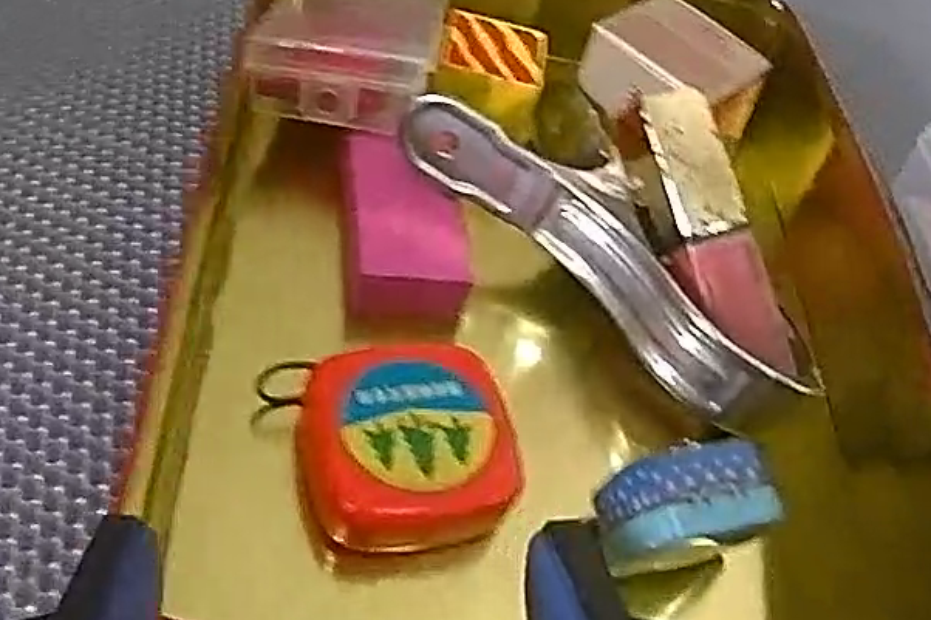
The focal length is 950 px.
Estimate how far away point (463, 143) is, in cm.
25.7
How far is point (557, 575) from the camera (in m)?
0.103
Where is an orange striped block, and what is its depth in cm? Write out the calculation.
Location: (489, 56)
Edges: (437, 60), (542, 87)
Size in pixels = √((542 - 437)² + (87 - 60)²) = 108 px
Actual size ≈ 3.1 cm
Depth = focal length × actual size / size in pixels = 950 × 3.1 / 108 = 27.3 cm
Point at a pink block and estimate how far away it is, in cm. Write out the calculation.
Location: (402, 231)
Edges: (342, 229), (464, 226)
Size in pixels = √((464 - 342)² + (229 - 226)²) = 122 px
Actual size ≈ 3.4 cm
Depth = focal length × actual size / size in pixels = 950 × 3.4 / 122 = 26.5 cm
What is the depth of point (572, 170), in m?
0.254
